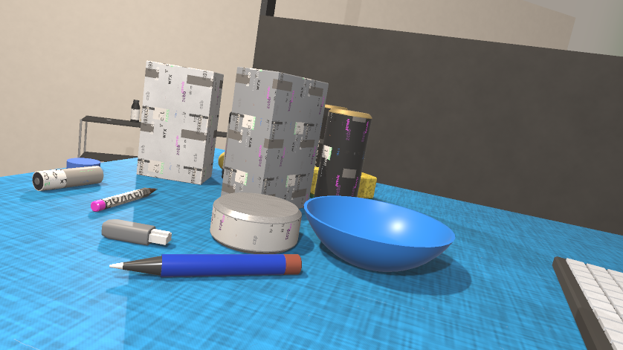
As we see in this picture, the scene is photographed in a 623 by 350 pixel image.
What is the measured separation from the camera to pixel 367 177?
60.4cm

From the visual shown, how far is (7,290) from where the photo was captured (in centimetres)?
24.2

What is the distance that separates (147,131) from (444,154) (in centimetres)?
64.9

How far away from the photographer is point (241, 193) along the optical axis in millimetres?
414

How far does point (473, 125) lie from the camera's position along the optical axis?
89.8 centimetres

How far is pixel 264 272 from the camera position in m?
0.31

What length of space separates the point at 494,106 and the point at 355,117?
0.55 meters

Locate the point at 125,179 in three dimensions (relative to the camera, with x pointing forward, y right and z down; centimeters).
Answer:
(52.1, -24.2, 0.6)

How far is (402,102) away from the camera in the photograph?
93.4 centimetres

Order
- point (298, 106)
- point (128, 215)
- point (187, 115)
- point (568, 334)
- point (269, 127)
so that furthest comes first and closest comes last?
point (187, 115) → point (298, 106) → point (269, 127) → point (128, 215) → point (568, 334)

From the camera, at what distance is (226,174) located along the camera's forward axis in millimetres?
476

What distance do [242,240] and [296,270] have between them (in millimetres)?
58

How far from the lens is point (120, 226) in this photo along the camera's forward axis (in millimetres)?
334

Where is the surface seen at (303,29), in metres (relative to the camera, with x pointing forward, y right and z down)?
(0.974, -0.019, -0.353)

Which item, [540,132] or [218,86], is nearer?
[218,86]

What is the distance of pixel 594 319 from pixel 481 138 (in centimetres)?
63.8

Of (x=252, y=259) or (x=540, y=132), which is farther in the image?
(x=540, y=132)
